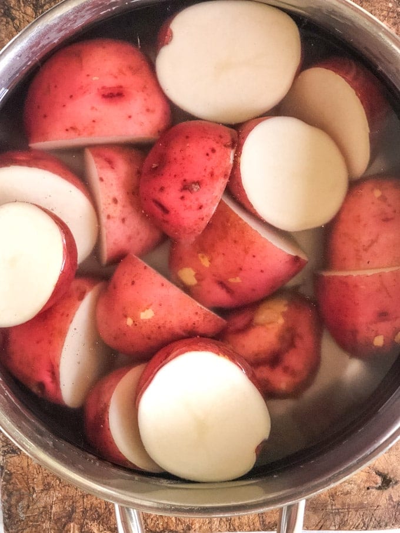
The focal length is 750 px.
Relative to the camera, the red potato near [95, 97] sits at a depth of 14.0 in.
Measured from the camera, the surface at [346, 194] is 14.3 in away.
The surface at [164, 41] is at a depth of 14.4 in.
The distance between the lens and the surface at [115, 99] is 14.0 in.
